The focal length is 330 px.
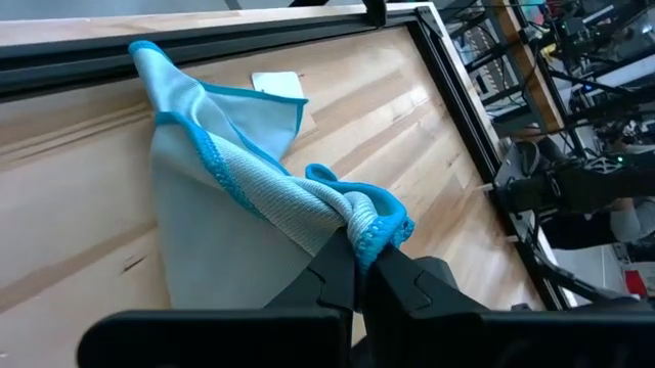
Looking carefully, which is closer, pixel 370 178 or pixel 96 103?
pixel 96 103

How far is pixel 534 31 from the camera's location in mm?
1368

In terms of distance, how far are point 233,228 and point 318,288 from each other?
0.156 metres

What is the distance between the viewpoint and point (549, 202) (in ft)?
1.784

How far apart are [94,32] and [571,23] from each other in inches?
65.95

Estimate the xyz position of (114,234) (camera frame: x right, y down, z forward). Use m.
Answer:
(-0.123, 0.027, 0.188)

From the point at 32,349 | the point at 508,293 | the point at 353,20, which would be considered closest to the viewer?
the point at 32,349

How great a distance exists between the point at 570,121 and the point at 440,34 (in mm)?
1200

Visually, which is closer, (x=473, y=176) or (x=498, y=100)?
(x=473, y=176)

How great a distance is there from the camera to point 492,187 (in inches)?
22.24

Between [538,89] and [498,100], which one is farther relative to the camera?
[498,100]

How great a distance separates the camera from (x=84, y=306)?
0.557 ft

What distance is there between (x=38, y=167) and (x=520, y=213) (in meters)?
0.650

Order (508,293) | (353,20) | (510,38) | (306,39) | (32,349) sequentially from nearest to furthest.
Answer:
(32,349) < (306,39) < (353,20) < (508,293) < (510,38)

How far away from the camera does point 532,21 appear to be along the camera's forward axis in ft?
4.609

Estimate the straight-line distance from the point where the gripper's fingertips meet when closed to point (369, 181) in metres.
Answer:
0.256

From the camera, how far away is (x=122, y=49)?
0.681 ft

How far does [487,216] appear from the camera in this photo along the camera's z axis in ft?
1.830

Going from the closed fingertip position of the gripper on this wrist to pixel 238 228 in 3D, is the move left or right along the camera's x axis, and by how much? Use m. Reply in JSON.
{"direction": "left", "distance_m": 0.067}

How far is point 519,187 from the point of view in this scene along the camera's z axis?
57.2 centimetres

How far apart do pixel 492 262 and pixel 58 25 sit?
571 mm

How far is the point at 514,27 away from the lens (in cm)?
128.0

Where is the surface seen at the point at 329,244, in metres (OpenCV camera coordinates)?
(0.000, 0.016, 0.090)

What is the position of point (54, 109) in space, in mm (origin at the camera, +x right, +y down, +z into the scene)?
(-155, -43, 184)

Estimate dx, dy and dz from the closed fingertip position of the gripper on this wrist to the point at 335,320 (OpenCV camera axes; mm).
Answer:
(-10, -5, -75)

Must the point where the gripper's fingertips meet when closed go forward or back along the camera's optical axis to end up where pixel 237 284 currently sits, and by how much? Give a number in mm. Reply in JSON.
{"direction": "forward", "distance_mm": 93}

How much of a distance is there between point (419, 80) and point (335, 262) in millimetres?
500
